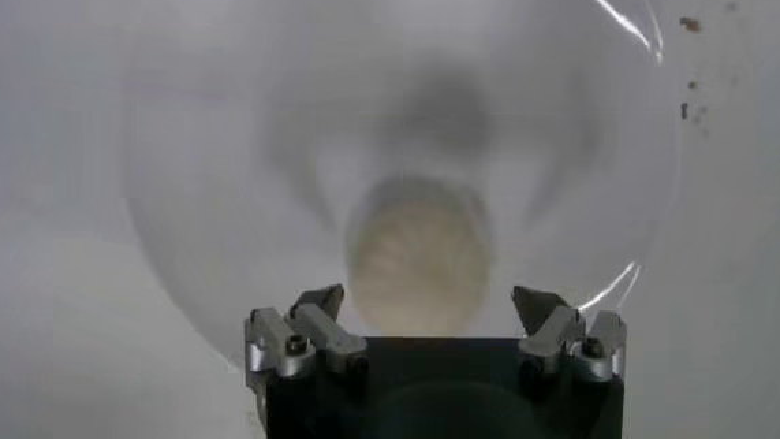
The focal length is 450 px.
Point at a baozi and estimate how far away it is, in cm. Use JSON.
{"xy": [420, 259], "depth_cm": 27.6}
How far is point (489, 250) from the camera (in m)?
0.280
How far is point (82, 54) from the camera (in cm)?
25.3
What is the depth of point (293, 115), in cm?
26.3
